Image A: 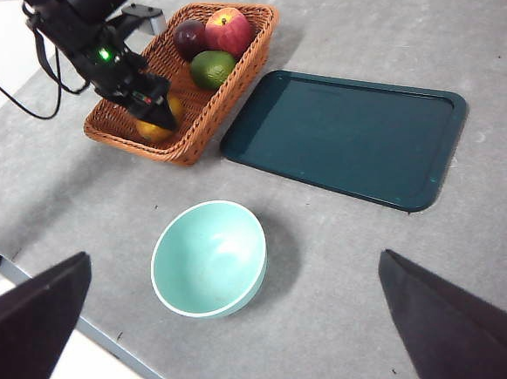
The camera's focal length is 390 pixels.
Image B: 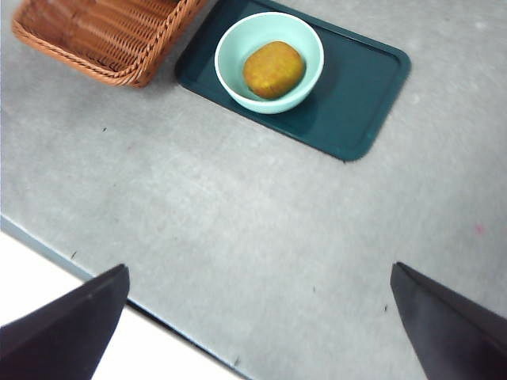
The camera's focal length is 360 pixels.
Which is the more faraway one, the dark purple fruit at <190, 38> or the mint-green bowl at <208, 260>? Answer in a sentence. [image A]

Between the dark purple fruit at <190, 38> and the mint-green bowl at <208, 260>, the more distant from the lens is the dark purple fruit.

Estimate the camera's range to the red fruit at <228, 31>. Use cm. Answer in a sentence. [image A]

Measured from the camera, the red fruit at <228, 31> is 55.4 centimeters away.

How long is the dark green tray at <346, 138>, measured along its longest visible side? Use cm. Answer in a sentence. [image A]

Measured along its longest side, the dark green tray at <346, 138> is about 26.7 centimeters.

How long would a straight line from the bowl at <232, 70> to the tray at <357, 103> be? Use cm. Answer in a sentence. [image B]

The tray at <357, 103> lies at a distance from the bowl at <232, 70> of about 15.5 centimeters.

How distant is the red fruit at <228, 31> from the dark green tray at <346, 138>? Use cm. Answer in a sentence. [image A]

The dark green tray at <346, 138> and the red fruit at <228, 31> sit about 22.7 centimeters from each other.

